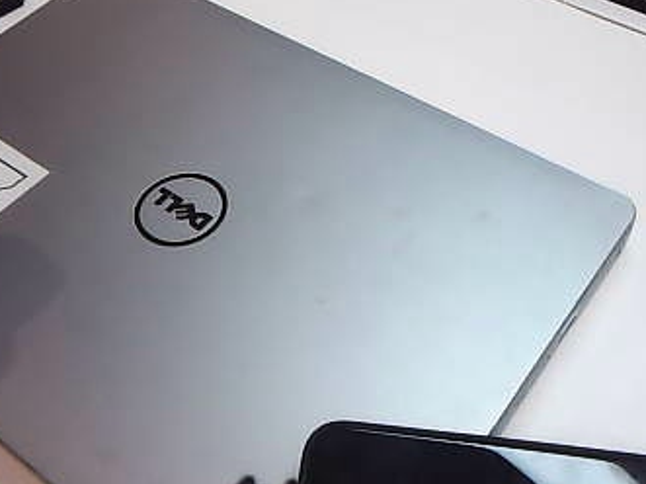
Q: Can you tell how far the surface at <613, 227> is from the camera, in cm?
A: ~36.5 cm
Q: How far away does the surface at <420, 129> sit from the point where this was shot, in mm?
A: ~405 mm
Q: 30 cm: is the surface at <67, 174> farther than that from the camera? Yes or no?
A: yes
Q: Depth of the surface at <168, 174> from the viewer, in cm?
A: ~40.0 cm
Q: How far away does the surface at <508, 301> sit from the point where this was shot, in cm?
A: ~34.7 cm
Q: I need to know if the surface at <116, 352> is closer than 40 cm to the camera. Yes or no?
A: yes
